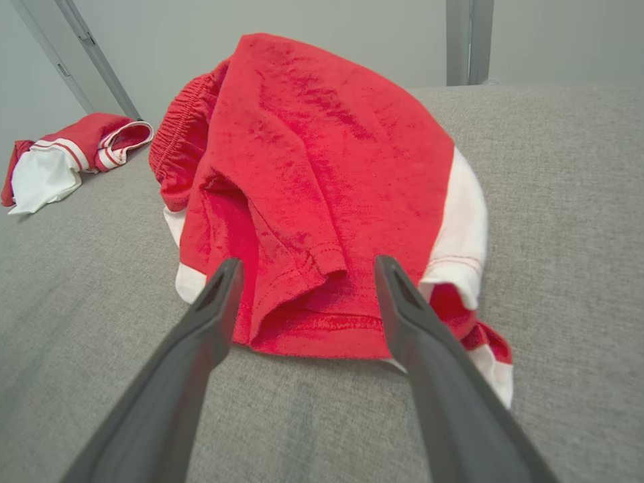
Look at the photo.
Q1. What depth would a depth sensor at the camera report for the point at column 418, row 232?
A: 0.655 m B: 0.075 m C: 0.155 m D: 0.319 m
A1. C: 0.155 m

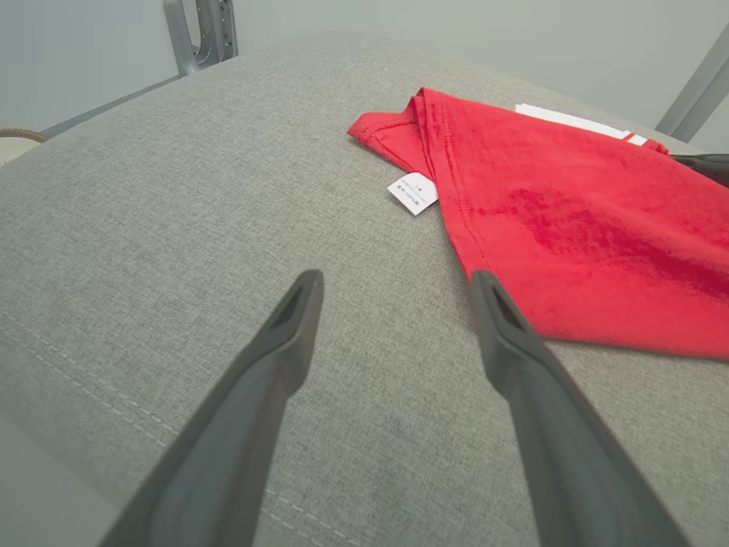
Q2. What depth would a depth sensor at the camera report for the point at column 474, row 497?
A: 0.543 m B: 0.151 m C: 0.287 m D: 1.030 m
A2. B: 0.151 m

